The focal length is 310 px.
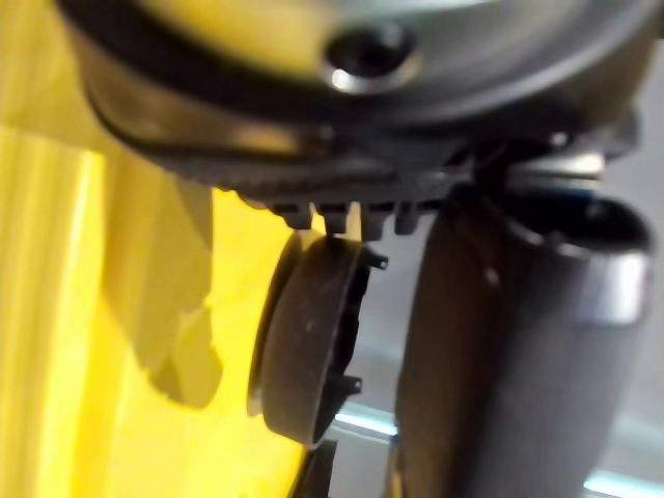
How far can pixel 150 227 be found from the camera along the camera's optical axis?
75mm

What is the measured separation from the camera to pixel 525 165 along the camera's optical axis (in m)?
0.050

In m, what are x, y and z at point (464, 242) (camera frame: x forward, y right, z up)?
(0.053, 0.020, 0.005)

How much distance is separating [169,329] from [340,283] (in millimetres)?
92

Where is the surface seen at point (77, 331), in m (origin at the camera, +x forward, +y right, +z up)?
(0.065, -0.056, -0.013)

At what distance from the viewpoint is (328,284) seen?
16.9 cm

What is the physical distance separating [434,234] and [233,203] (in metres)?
0.077

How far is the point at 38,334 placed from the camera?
60 millimetres

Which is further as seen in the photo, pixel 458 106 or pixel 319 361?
pixel 319 361

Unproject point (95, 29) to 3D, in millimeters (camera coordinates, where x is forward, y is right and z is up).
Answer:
(39, -32, 31)

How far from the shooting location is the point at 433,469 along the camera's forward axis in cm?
6.6

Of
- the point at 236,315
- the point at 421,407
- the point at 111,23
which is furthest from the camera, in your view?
the point at 236,315

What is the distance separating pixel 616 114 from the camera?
4.9cm

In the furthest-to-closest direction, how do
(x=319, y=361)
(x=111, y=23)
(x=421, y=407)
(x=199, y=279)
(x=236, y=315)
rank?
(x=319, y=361) > (x=236, y=315) > (x=199, y=279) > (x=421, y=407) > (x=111, y=23)

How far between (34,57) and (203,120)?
0.128ft

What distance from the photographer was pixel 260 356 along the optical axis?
0.181 metres

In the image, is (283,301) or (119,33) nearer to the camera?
(119,33)

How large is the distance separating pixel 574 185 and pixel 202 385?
0.131 meters

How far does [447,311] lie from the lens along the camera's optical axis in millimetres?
57

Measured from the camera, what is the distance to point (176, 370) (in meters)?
0.102

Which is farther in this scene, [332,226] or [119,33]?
[332,226]

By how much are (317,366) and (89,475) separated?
0.102 meters

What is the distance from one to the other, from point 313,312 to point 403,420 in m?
0.094
